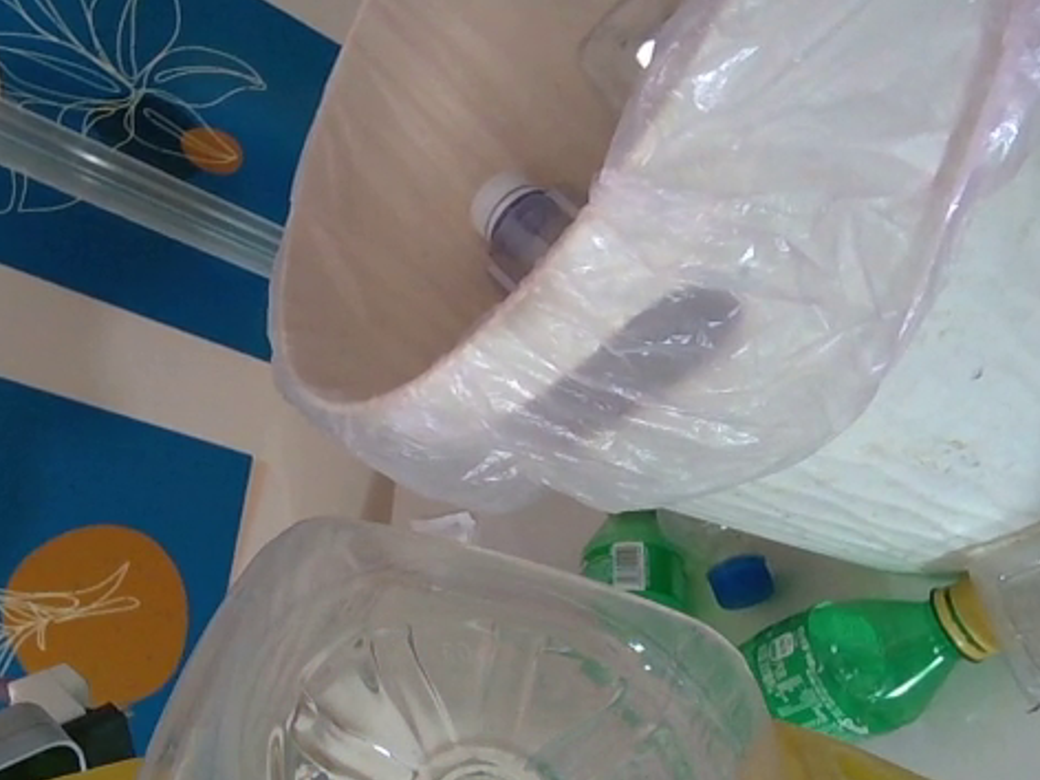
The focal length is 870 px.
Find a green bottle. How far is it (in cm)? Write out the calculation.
Position in the image: (849, 670)
Opposite edges: (851, 602), (903, 724)
Span in the image = sqrt((903 - 851)^2 + (724 - 602)^2) = 133 px
True span ≈ 5.3 cm
Distance = focal length * true span / span in the image = 870 * 5.3 / 133 = 34.7 cm
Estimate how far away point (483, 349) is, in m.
0.193
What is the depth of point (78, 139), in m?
0.830
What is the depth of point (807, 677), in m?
0.364
